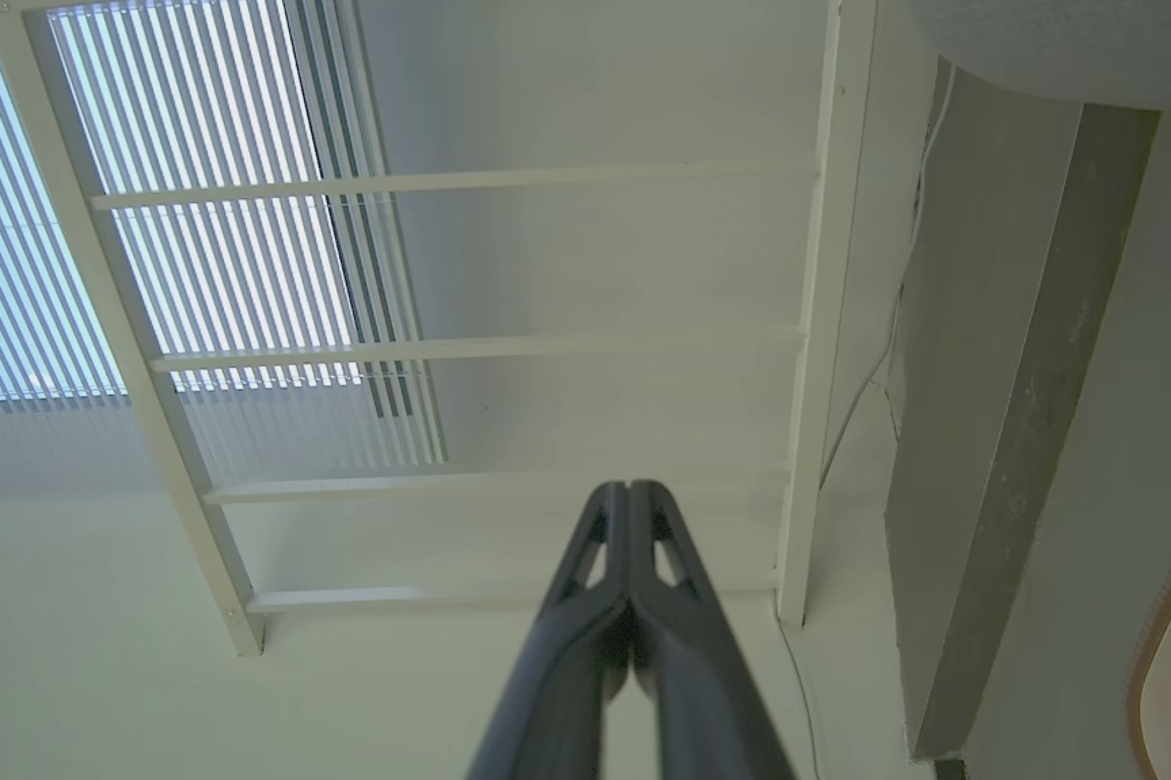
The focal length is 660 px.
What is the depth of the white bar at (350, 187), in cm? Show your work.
Actual size ≈ 82.2 cm
Opposite edges: (91, 199), (815, 166)
Apparent size = √((815 - 91)² + (199 - 166)²) = 725 px
Distance = focal length × actual size / apparent size = 660 × 82.2 / 725 = 74.8 cm
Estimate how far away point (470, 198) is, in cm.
96.0
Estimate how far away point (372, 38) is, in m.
0.854
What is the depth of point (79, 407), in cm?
115.0
